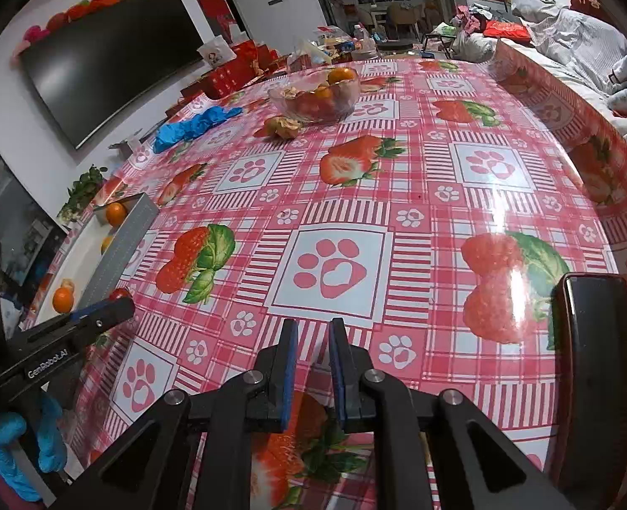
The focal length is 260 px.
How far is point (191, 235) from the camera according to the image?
0.786 feet

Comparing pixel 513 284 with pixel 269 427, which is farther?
pixel 513 284

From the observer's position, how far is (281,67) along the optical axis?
215.9cm

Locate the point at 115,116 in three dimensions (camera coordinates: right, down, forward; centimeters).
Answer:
(-156.2, -111.1, 136.9)

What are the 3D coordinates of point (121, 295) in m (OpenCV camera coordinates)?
(-0.159, 0.032, 0.168)

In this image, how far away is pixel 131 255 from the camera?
26.0 centimetres

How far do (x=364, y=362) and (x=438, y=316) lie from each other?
0.065 meters

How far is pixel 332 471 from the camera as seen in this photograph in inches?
3.64

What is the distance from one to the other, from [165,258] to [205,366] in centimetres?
13.5

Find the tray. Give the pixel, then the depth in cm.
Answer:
(120, 244), 24.2 cm

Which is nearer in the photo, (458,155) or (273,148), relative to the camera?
(458,155)

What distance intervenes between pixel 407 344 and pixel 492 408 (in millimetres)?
60

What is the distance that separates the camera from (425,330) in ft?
0.409

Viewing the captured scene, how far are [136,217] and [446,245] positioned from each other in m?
0.326

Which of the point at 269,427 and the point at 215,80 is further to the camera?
the point at 215,80

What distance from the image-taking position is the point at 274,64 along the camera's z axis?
2.146 meters

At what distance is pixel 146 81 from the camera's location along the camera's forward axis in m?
1.488

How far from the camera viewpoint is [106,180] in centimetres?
138.4
